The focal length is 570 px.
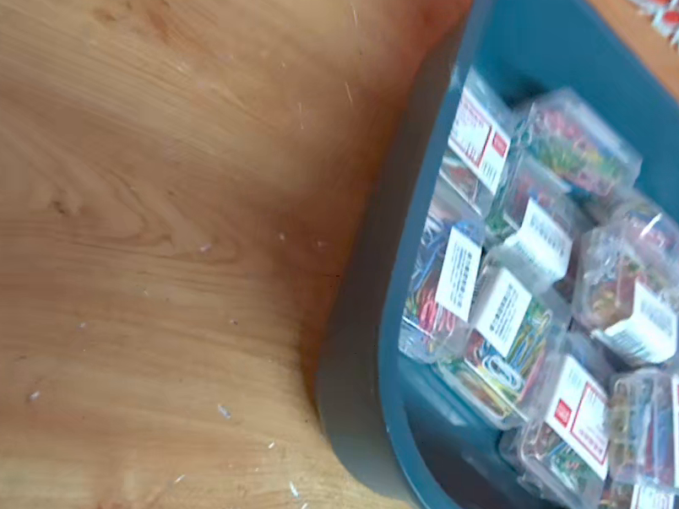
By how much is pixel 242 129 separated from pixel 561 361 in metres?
0.18

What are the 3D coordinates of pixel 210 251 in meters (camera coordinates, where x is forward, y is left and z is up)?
(0.219, 0.048, 0.001)

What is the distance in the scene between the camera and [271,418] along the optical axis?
0.705ft

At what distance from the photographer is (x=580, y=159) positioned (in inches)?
11.91

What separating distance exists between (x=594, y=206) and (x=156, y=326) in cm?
23.9

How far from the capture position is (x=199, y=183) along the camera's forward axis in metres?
0.22

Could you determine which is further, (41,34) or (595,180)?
(595,180)

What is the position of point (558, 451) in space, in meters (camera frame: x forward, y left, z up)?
(0.258, -0.103, -0.086)

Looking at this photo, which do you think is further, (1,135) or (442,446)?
(442,446)

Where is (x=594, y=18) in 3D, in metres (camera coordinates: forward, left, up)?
(0.281, -0.127, 0.109)

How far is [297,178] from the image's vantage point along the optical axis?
0.25 metres

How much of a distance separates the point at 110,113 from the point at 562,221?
221mm

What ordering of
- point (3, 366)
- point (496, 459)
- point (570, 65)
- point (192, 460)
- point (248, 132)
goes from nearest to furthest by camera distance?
point (3, 366) → point (192, 460) → point (248, 132) → point (496, 459) → point (570, 65)

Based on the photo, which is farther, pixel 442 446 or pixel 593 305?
pixel 593 305

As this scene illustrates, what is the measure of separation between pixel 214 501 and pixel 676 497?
24.1 cm

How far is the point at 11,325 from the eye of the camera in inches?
7.02

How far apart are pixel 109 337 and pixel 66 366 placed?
0.01 meters

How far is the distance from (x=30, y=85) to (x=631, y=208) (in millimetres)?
285

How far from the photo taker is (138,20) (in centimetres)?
22.7

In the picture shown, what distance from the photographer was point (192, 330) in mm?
207

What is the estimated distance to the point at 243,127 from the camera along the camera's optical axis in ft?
0.79

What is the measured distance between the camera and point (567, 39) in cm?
28.9

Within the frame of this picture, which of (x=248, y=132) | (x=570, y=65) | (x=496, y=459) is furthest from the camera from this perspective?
(x=570, y=65)
